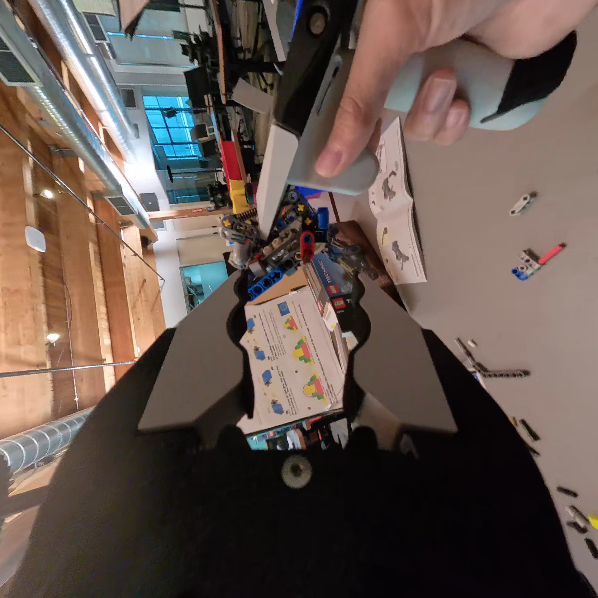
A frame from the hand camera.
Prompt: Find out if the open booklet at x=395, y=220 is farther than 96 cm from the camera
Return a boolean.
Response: False

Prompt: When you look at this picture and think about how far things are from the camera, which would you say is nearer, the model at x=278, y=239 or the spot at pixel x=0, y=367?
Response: The model at x=278, y=239

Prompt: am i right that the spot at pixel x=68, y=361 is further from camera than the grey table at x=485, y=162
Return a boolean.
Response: True

